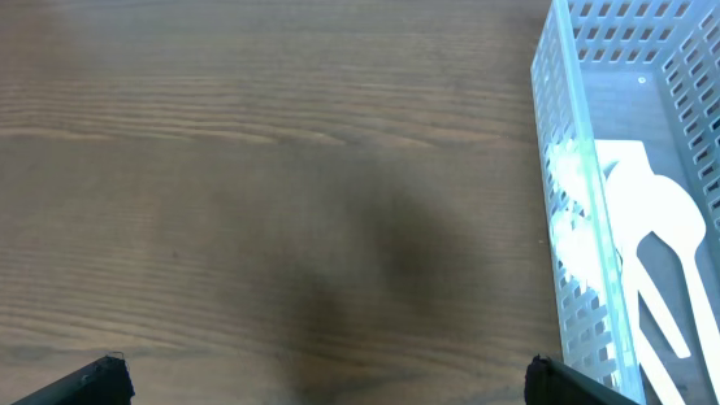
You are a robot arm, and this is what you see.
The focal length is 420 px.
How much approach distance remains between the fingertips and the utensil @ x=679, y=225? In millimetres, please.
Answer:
195 mm.
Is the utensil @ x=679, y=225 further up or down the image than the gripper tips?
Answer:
Up.
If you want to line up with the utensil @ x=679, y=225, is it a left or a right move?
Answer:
Right.
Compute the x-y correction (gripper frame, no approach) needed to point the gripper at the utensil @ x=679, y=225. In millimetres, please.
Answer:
Right by 250 mm, down by 52 mm.
